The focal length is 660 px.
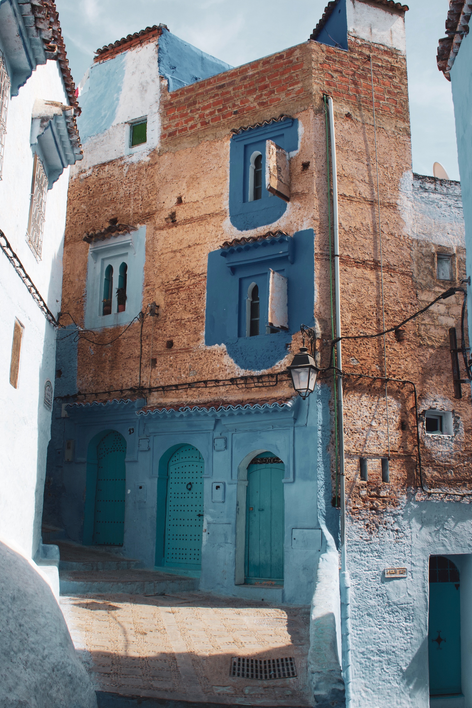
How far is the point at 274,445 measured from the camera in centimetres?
1171

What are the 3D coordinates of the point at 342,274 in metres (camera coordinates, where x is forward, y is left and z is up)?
(12.23, -1.97, 1.48)

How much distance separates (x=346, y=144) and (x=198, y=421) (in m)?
6.13

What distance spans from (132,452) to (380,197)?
7140mm

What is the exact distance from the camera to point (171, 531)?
42.6 feet

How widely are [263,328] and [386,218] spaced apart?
3277 mm

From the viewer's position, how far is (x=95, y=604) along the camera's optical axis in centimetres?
870

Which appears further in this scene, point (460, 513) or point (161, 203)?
point (161, 203)

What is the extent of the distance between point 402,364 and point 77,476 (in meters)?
7.30

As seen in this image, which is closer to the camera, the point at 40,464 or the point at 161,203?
the point at 40,464

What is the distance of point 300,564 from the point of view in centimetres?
1084

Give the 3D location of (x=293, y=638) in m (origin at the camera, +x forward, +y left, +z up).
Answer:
(7.63, -0.67, -3.34)

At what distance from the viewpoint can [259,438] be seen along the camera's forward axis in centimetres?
1191

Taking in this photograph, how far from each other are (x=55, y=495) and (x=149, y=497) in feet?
8.34

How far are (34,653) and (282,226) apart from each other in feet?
31.9

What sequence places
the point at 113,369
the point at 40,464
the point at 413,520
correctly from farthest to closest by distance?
the point at 113,369 > the point at 413,520 > the point at 40,464

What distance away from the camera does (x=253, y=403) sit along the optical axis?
11.8 meters

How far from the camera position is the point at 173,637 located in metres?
7.30

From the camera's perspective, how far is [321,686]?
503cm

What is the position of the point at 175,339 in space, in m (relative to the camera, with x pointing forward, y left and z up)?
(13.37, 1.22, 0.28)

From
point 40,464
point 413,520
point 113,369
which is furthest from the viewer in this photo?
point 113,369

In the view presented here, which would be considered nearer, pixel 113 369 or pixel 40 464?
pixel 40 464

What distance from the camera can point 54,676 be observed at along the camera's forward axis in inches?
171
